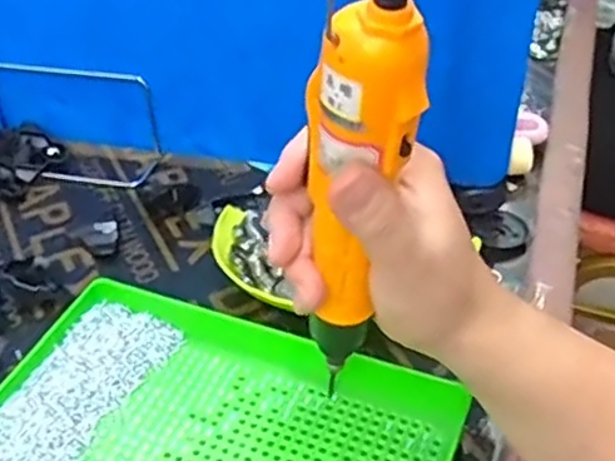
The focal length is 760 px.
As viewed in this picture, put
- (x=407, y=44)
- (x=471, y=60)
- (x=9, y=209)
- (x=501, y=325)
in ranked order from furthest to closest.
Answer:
(x=9, y=209), (x=471, y=60), (x=501, y=325), (x=407, y=44)

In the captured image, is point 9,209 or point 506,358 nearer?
point 506,358

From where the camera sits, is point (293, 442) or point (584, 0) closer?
point (293, 442)

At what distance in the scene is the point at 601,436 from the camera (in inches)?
13.39

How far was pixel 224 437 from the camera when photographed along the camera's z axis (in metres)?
0.422

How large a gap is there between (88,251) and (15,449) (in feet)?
0.624

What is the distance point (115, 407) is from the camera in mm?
437

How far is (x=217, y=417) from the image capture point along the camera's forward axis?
16.99 inches

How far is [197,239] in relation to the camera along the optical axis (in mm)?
569

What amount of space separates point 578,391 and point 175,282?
297mm

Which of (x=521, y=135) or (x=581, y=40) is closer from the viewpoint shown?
(x=521, y=135)

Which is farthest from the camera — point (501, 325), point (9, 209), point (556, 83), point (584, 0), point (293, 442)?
point (584, 0)

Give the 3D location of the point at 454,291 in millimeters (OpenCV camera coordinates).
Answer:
(62, 26, 320)

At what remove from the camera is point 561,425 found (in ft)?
1.119

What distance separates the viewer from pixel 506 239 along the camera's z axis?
1.842 feet

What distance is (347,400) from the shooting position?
440mm

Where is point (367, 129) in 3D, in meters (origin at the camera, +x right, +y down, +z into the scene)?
(0.022, -0.037, 0.277)

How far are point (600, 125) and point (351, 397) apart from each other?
0.658 meters

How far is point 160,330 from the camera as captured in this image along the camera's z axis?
47.5 centimetres

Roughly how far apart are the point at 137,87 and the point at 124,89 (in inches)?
0.49

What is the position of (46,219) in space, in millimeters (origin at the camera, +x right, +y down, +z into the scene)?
(-207, -8, 596)

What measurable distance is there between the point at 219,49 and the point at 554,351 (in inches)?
14.63

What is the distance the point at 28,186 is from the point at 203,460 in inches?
12.63
